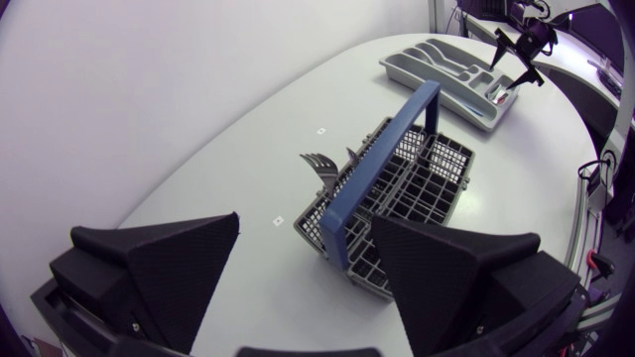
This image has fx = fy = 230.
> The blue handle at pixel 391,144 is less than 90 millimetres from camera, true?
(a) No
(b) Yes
a
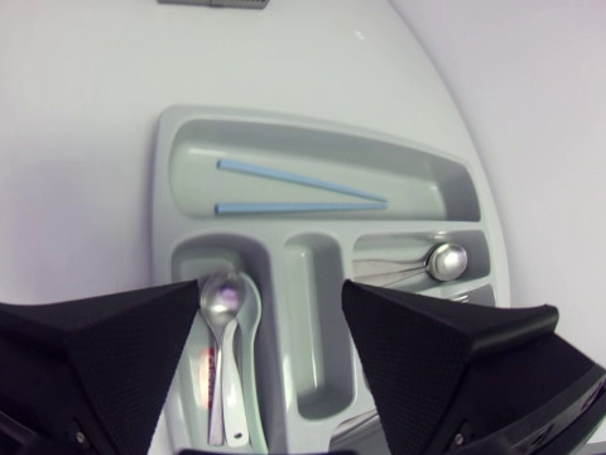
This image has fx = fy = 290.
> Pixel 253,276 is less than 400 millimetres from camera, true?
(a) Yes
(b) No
a
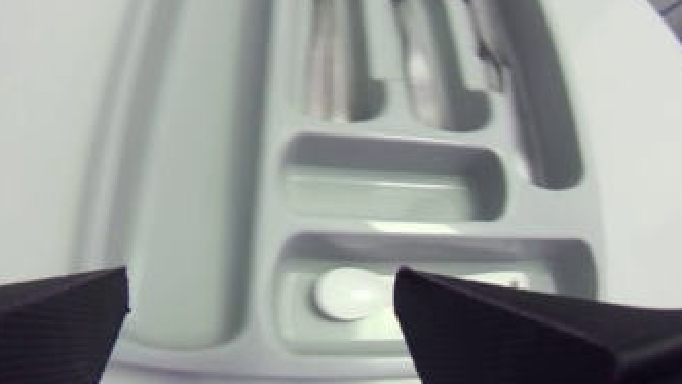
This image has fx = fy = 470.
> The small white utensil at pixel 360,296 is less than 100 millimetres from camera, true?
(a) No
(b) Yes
a
